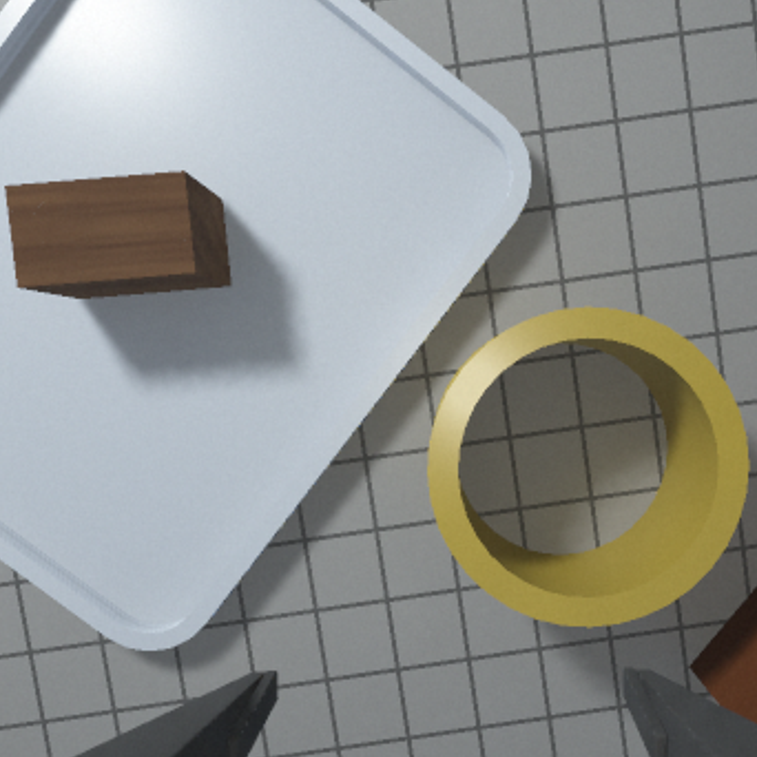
**The tray at pixel (x=178, y=388): how far in front of the fingers, along the direction the hand points, in inches? Number only.**
3.9

**Starting from the current fingertip position, how should the arm move in the gripper frame to reach the roll of tape at pixel (x=665, y=527), in inches? Number only. Count right and down and forward as positive.**
[2.7, -0.5, 3.2]

**To grab the tray at pixel (x=178, y=388), do I steer left or right?**
left

**lateral/vertical alignment correction for the block at pixel (x=118, y=235)
Answer in inches. Number only. Use signs: + is right and down.**
[-3.9, -4.1]

**Identify the one nearer the gripper fingertips: the point at (x=496, y=481) or the point at (x=215, y=399).**
point at (x=496, y=481)

**how far is the block at pixel (x=118, y=235) in front of gripper along the direction its pointing
Answer in inches. Number only.**
2.5

**Would lining up on the point at (x=91, y=36) mean heading right? True or false?**
False

